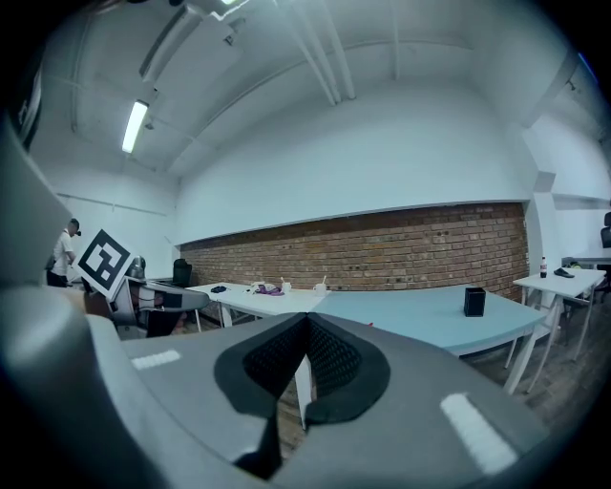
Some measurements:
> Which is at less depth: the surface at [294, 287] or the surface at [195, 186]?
the surface at [294, 287]
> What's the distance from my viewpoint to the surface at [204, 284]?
2.10 metres
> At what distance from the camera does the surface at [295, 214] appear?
1.30 metres
